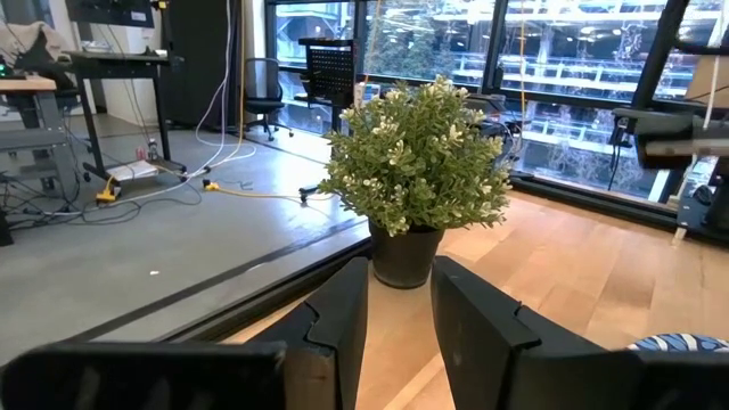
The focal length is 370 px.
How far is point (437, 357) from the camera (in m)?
0.319
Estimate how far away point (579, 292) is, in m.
0.431
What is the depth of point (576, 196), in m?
0.710
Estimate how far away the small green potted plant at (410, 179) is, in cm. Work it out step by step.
Actual span ≈ 13.5 cm
Edge pixels: (359, 213), (479, 135)
Span in pixels = sqrt((479 - 359)^2 + (213 - 135)^2) = 143 px
Distance = focal length * actual span / span in pixels = 370 * 13.5 / 143 = 34.9 cm
